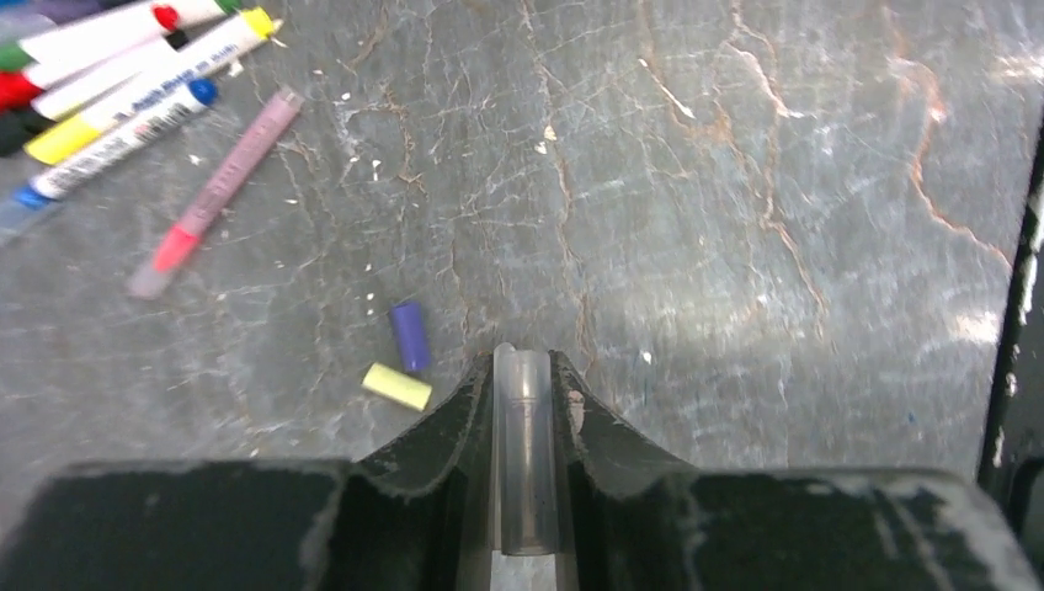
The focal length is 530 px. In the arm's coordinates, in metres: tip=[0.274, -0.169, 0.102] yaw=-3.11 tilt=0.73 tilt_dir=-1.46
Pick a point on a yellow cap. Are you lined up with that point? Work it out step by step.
Yellow cap: pixel (397, 387)
Spot straight below the gripper: (541, 304)
Offset right in the picture ≈ -0.067 m
Offset up in the picture ≈ -0.038 m
Picture right, in the arm's axes = (cos(yaw), sin(yaw)) = (cos(-3.11), sin(-3.11)) = (-1.000, -0.032)
Picture up, in the arm's axes = (-sin(yaw), cos(yaw)) = (0.032, -1.000)
Move = offset right × picture right + offset up × picture up = -0.067 × (-1.000, -0.032) + (-0.038) × (0.032, -1.000) = (0.066, 0.040) m
Target = tip + move = (0.274, -0.169) + (0.066, 0.040) = (0.340, -0.129) m
Distance to move = √(0.066² + 0.040²) = 0.077 m
Lined up (within 0.02 m)? 0.077 ≥ 0.02, so no
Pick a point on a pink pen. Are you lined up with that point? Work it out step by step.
Pink pen: pixel (154, 276)
Spot straight below the gripper: (541, 304)
Offset right in the picture ≈ -0.185 m
Offset up in the picture ≈ 0.014 m
Picture right, in the arm's axes = (cos(yaw), sin(yaw)) = (cos(-3.11), sin(-3.11)) = (-1.000, -0.032)
Picture up, in the arm's axes = (-sin(yaw), cos(yaw)) = (0.032, -1.000)
Move = offset right × picture right + offset up × picture up = -0.185 × (-1.000, -0.032) + 0.014 × (0.032, -1.000) = (0.185, -0.008) m
Target = tip + move = (0.274, -0.169) + (0.185, -0.008) = (0.459, -0.177) m
Distance to move = √(0.185² + (-0.008)²) = 0.185 m
Lined up (within 0.02 m)? 0.185 ≥ 0.02, so no
